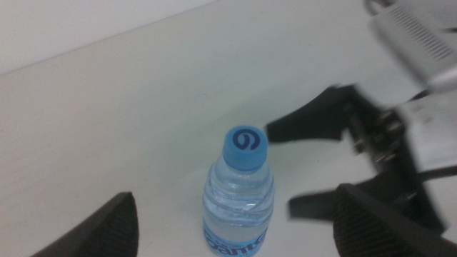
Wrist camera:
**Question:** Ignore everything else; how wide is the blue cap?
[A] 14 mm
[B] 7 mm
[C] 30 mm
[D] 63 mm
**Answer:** C

